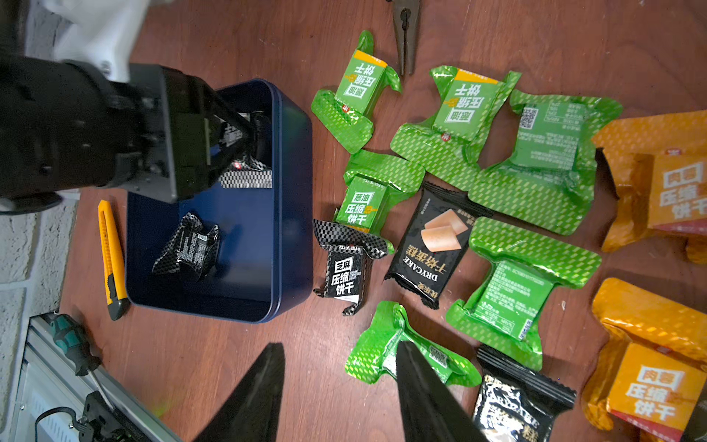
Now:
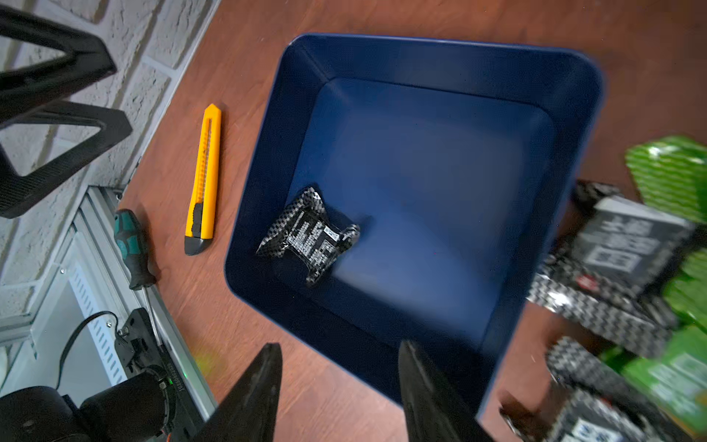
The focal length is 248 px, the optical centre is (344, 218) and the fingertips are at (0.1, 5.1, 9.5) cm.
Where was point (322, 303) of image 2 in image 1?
[205, 290]
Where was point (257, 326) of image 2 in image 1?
[178, 342]
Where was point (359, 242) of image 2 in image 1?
[233, 238]
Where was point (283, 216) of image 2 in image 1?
[169, 239]
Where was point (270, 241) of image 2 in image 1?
[162, 259]
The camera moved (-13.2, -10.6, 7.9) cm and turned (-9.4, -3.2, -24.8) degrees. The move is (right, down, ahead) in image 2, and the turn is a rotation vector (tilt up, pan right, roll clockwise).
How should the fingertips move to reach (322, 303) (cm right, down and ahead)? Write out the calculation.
Match in image 1: (205, 290)
Lens distortion: small
With the camera's turn undone = (205, 290) rotated by (9.4, 3.2, 24.8) degrees = (216, 189)
Parallax in y = 189 - 303 = -114 px
Pixels from centre = 189 - 218 = -29 px
Depth = (focal length × move down - pixels from centre × move ahead) / parallax = (248 × (-10.6) - (-29) × 7.9) / (-114) = (-2628.8 - (-229.1)) / (-114) = -2399.7 / (-114) = 21.0 cm
Right of the camera ≈ -1.9 cm
Down from the camera ≈ 6.7 cm
From the fingertips = (right, down, depth) - fingertips = (-1.9, 6.7, 21.0) - (0.1, 5.1, 9.5) = (-2.0, 1.6, 11.5) cm
Between the fingers? no
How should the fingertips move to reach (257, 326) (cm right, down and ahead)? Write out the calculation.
Match in image 1: (178, 342)
Lens distortion: small
With the camera's turn undone = (178, 342) rotated by (9.4, 3.2, 24.8) degrees = (178, 222)
Parallax in y = 222 - 326 = -104 px
Pixels from centre = 222 - 218 = 4 px
Depth = (focal length × move down - pixels from centre × move ahead) / parallax = (248 × (-10.6) - 4 × 7.9) / (-104) = (-2628.8 - 31.6) / (-104) = -2660.4 / (-104) = 25.6 cm
Right of the camera ≈ -8.9 cm
Down from the camera ≈ 10.4 cm
From the fingertips = (right, down, depth) - fingertips = (-8.9, 10.4, 25.6) - (0.1, 5.1, 9.5) = (-9.0, 5.3, 16.1) cm
Between the fingers? no
